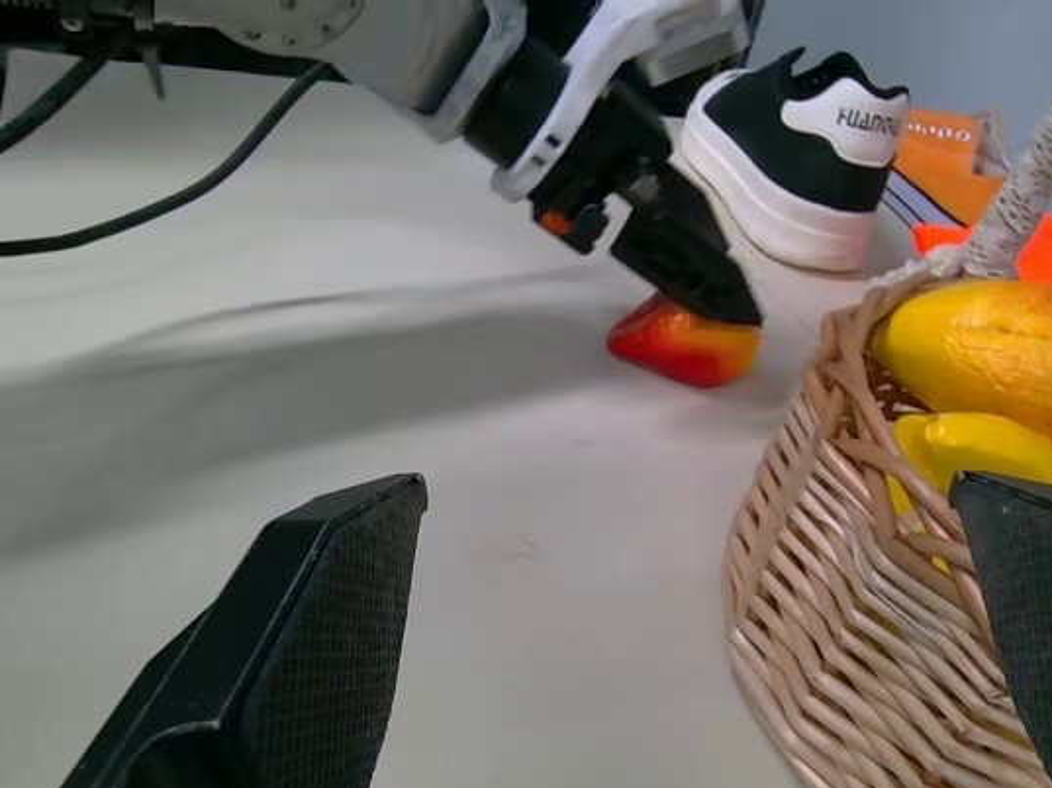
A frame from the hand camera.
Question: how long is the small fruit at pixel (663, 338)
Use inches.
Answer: Roughly 2.5 inches

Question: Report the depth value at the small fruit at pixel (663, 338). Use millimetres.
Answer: Roughly 346 millimetres

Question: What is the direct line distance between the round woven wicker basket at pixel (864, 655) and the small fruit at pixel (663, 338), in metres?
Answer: Roughly 0.190 metres

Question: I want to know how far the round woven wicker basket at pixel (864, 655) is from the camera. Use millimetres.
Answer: Roughly 193 millimetres

